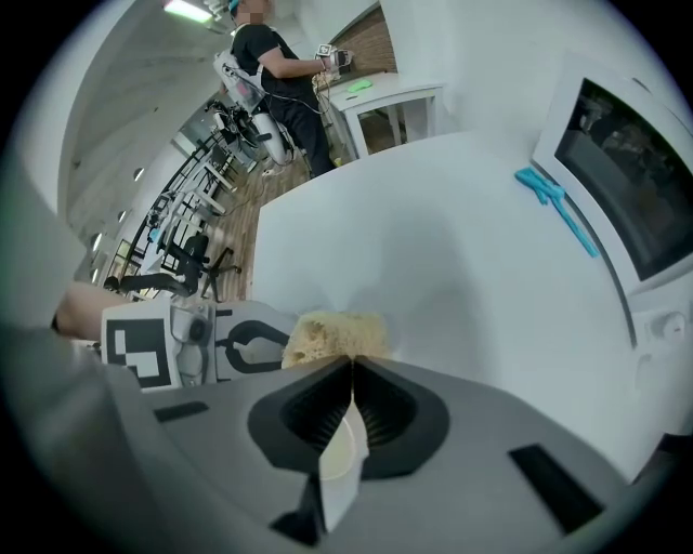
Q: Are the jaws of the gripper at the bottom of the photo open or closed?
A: They look closed, with the tips together.
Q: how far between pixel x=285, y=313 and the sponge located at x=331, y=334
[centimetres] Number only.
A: 15.9
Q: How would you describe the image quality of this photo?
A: It is a brightly lit but slightly soft fisheye image with strong distortion and dark corners.
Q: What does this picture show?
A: A fisheye view over a white table with a yellowish sponge, a blue tool and a white microwave-like appliance, with another gripper device nearby and a person standing at a smaller table in the background.
